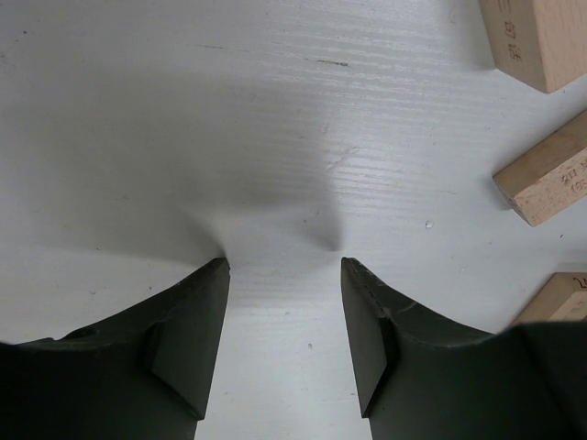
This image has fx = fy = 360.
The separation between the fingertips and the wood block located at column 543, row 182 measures 103 mm.
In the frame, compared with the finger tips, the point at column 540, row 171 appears higher.
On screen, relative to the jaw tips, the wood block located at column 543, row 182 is higher.
